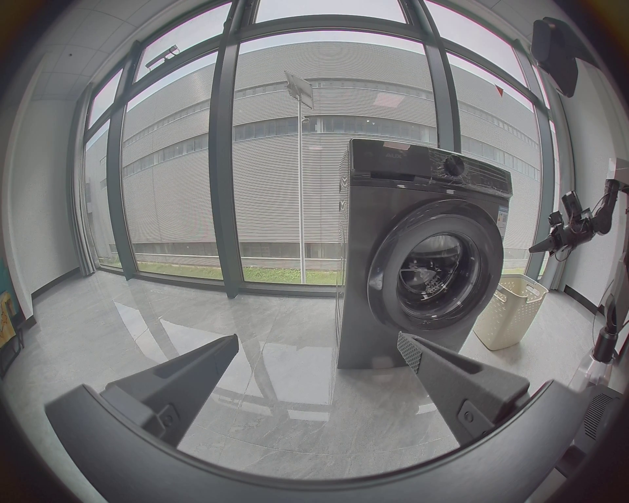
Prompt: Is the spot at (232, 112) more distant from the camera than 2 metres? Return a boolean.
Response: False

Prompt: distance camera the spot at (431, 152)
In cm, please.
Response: 35.8

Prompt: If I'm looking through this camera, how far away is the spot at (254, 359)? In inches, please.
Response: 26.9

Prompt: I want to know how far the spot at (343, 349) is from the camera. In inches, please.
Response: 22.8

